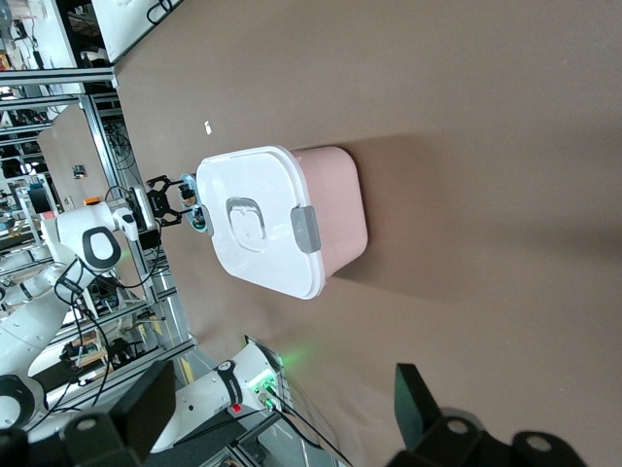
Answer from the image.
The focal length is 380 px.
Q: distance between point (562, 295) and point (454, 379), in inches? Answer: 9.5 in
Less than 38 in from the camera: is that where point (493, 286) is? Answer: Yes
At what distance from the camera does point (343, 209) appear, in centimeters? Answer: 58.7 cm
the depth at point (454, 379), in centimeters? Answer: 60.4 cm
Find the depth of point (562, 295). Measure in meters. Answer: 0.437 m
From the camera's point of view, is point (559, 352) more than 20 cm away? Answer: Yes
